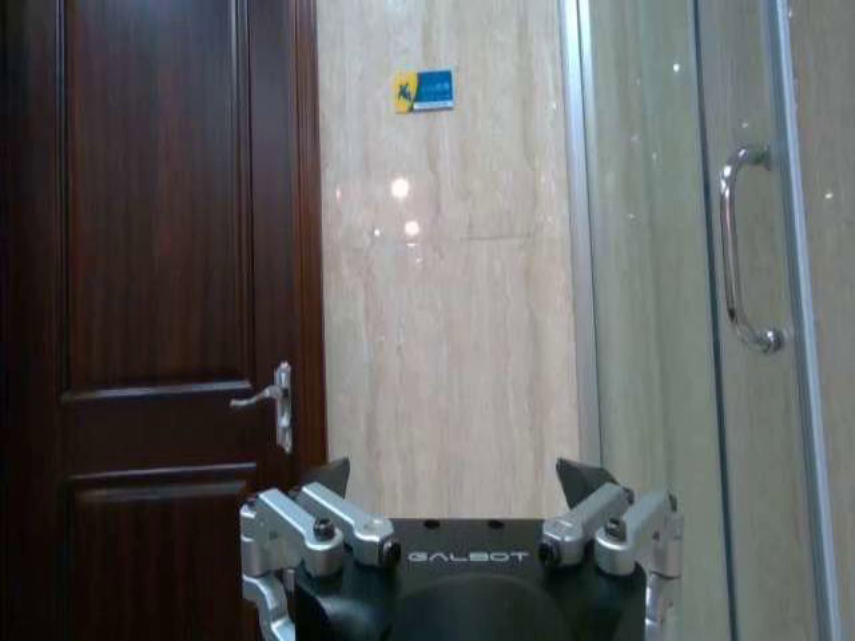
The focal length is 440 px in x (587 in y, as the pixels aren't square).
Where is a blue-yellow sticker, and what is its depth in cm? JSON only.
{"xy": [420, 90], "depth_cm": 89.6}
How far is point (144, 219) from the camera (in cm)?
98.3
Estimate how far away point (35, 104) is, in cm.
99.1
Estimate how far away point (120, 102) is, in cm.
99.3
